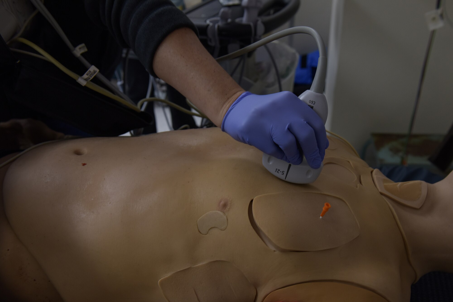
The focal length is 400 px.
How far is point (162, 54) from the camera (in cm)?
49.4
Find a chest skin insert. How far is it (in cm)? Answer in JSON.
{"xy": [303, 221], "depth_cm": 44.7}
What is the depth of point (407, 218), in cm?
49.9
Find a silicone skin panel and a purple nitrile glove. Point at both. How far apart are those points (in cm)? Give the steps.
Silicone skin panel: pixel (323, 293), depth ~ 43.9 cm
Purple nitrile glove: pixel (278, 126), depth ~ 45.2 cm
Difference in the image plane ~ 18.8 cm
Depth difference = 45.2 - 43.9 = 1.3 cm
Straight-line distance = sqrt(difference in the image plane**2 + depth difference**2) = sqrt(18.8**2 + 1.3**2) = 18.8 cm
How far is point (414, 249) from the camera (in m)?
0.495
